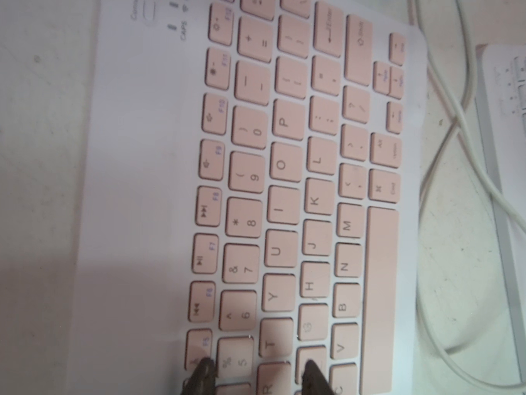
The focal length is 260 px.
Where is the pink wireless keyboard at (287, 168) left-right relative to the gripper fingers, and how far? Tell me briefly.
It comes to 0.5 in to the right.

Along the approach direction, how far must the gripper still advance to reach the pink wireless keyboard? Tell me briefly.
The pink wireless keyboard is 1.5 in ahead.

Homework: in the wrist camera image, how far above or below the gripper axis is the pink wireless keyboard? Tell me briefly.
Just 2.4 in up.

